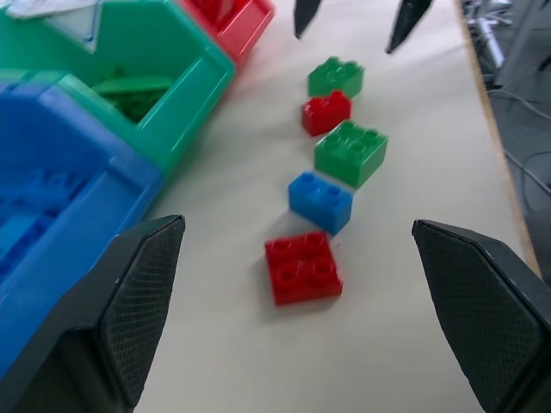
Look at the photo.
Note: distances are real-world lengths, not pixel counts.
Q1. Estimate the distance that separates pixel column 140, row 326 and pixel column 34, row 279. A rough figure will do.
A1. ~9 centimetres

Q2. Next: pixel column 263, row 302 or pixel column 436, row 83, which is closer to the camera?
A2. Pixel column 263, row 302

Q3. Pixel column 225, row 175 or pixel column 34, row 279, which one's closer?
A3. Pixel column 34, row 279

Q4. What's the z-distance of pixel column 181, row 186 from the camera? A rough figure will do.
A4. ~22 centimetres

